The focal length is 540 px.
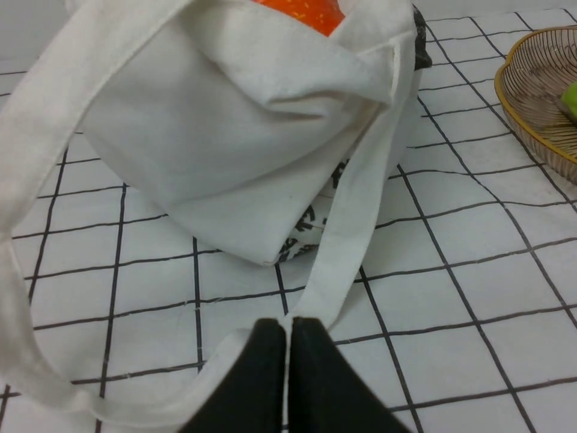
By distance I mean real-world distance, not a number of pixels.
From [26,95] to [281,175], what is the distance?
0.397 ft

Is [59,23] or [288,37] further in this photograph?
[59,23]

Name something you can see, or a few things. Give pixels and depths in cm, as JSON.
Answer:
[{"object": "bag", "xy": [225, 119], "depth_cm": 22.1}]

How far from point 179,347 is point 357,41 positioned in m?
0.17

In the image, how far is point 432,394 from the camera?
10.14 inches

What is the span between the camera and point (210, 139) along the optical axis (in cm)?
23.2

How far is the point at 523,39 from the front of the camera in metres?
0.43

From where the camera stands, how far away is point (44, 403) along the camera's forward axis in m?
0.24

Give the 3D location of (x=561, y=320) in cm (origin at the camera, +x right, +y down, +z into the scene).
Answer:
(14.1, 5.4, 28.5)

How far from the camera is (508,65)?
415 millimetres

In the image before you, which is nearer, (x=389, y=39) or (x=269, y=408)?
(x=269, y=408)

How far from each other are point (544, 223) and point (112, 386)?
10.42 inches

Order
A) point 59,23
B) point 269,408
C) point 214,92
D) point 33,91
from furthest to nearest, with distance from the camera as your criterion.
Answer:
point 59,23 → point 214,92 → point 33,91 → point 269,408

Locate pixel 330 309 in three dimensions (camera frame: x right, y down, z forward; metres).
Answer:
(0.023, 0.050, 0.293)

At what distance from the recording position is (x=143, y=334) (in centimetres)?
29.0

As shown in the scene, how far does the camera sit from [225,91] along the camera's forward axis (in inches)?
8.26

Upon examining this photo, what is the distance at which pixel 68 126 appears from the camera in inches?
6.96

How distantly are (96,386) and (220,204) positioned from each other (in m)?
0.11
